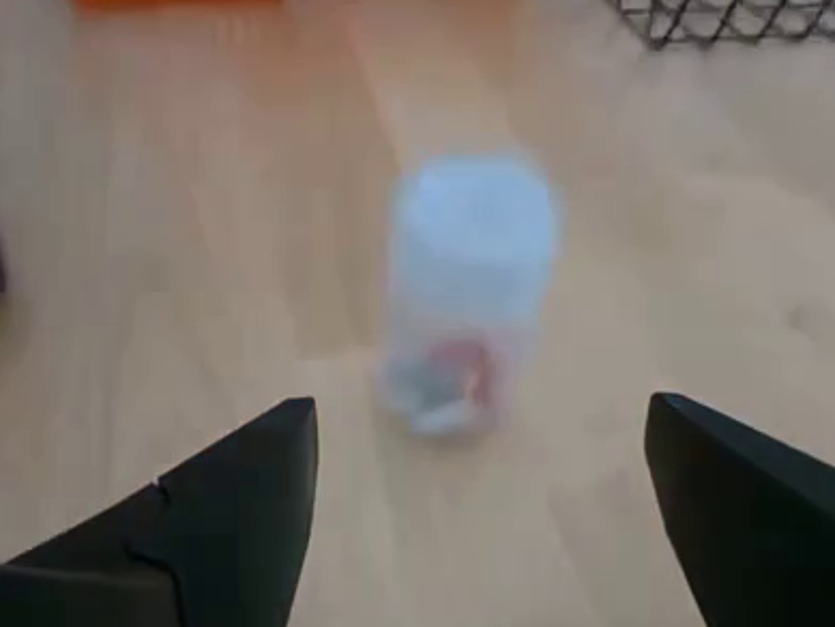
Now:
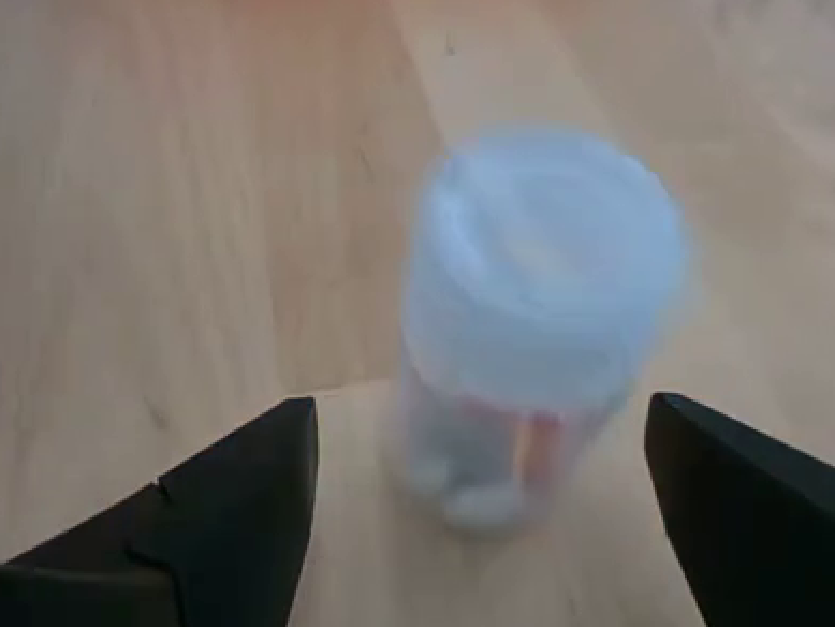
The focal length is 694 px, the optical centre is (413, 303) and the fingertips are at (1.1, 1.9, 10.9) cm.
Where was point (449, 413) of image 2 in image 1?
[421, 355]
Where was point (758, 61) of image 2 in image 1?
[650, 121]
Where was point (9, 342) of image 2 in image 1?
[97, 325]
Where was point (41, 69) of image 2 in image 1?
[89, 124]
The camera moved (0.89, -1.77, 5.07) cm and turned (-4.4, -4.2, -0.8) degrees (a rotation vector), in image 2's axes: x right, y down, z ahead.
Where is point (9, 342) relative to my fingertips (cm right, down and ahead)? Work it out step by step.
Match in image 1: (97, 325)
Lens distortion: small
With the camera's turn undone = (97, 325) rotated by (4.4, 4.2, 0.8) degrees = (156, 268)
Shift in x = 156 - 9 = 147 px
Pixels from centre = 156 - 413 = -257 px
Depth = (focal length * move right - pixels from centre * move ahead) / shift = (694 * 0.89 - (-257) * 5.07) / 147 = (617.66 - (-1302.99)) / 147 = 1920.65 / 147 = 13.1 cm
Right of the camera = (x - centre x) * depth / focal length = (9 - 413) * 13.1 / 694 = -7.6 cm
Down from the camera = (y - centre y) * depth / focal length = (342 - 303) * 13.1 / 694 = 0.7 cm
Offset = (right, down, depth) - fingertips = (-7.6, 0.7, 13.1) - (1.1, 1.9, 10.9) = (-8.7, -1.2, 2.2) cm
Between the fingers? no
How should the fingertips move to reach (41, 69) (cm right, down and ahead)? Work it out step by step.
Match in image 1: (89, 124)
Lens distortion: small
With the camera's turn undone = (89, 124) rotated by (4.4, 4.2, 0.8) degrees = (145, 68)
Shift in x = 145 - 41 = 104 px
Pixels from centre = 145 - 413 = -268 px
Depth = (focal length * move right - pixels from centre * move ahead) / shift = (694 * 0.89 - (-268) * 5.07) / 104 = (617.66 - (-1358.76)) / 104 = 1976.42 / 104 = 19.0 cm
Right of the camera = (x - centre x) * depth / focal length = (41 - 413) * 19.0 / 694 = -10.2 cm
Down from the camera = (y - centre y) * depth / focal length = (69 - 303) * 19.0 / 694 = -6.4 cm
Offset = (right, down, depth) - fingertips = (-10.2, -6.4, 19.0) - (1.1, 1.9, 10.9) = (-11.3, -8.3, 8.1) cm
Between the fingers? no
